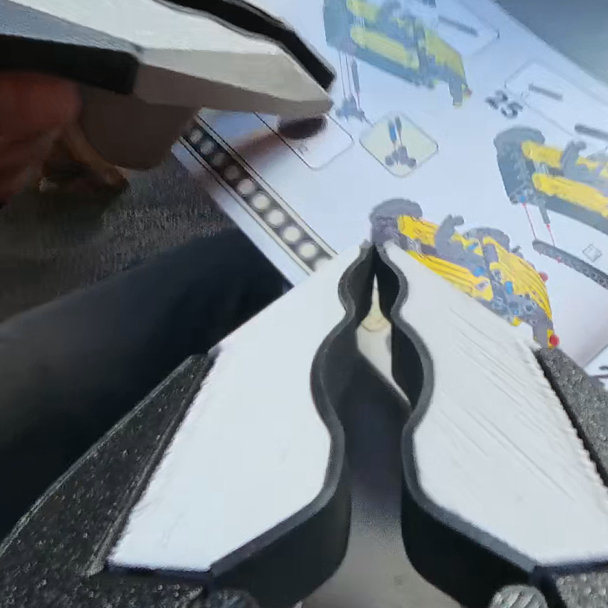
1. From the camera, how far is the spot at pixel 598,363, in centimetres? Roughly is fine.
about 15 cm
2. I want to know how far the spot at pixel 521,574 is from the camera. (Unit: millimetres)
about 60 mm
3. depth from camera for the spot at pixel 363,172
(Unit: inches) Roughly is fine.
about 7 in
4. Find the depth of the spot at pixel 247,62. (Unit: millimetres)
about 162 mm
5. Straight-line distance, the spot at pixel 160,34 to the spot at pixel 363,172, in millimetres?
about 71 mm
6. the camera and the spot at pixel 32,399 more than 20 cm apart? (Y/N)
Y
